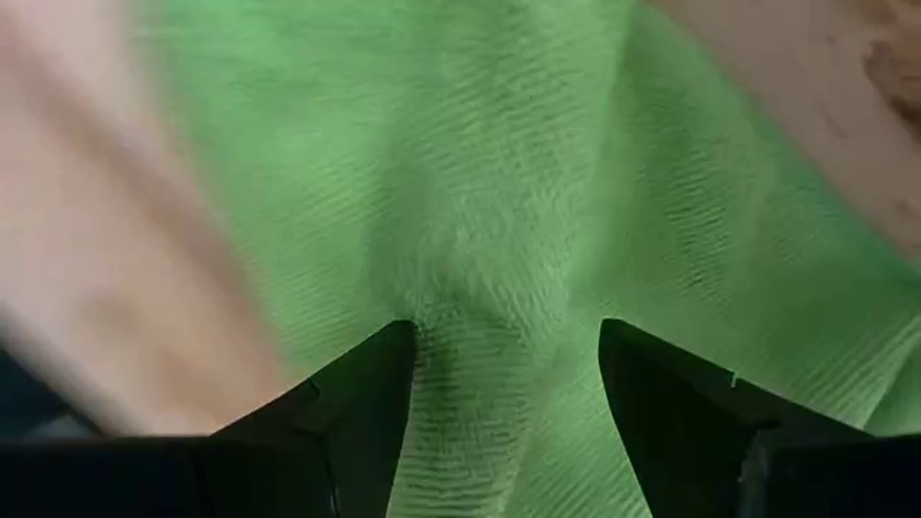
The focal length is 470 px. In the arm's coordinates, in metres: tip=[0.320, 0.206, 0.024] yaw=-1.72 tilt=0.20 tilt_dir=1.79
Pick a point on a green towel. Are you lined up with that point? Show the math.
Green towel: at (497, 171)
Spot straight below the gripper: (515, 334)
Gap right in the picture ≈ -0.007 m
Gap up in the picture ≈ 0.036 m
Picture right, in the arm's axes = (cos(yaw), sin(yaw)) = (cos(-1.72), sin(-1.72)) = (-0.149, -0.989)
Picture up, in the arm's axes = (-sin(yaw), cos(yaw)) = (0.989, -0.149)
Move = gap right × picture right + gap up × picture up = -0.007 × (-0.149, -0.989) + 0.036 × (0.989, -0.149) = (0.037, 0.002) m
Goal = tip + move = (0.320, 0.206) + (0.037, 0.002) = (0.357, 0.208) m
Distance to move = √(0.037² + 0.002²) = 0.037 m
Lined up (within 0.02 m)? 0.037 ≥ 0.02, so no
